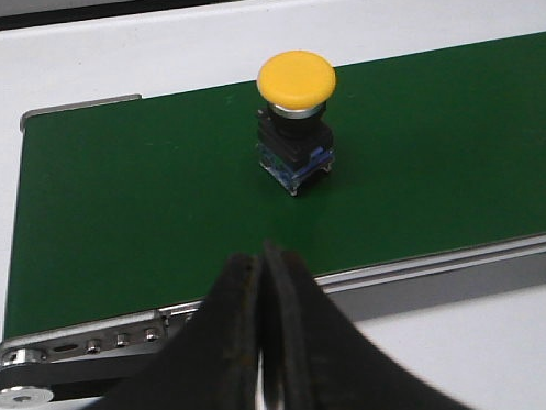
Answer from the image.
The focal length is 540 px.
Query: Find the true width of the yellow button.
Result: approximately 3.6 cm
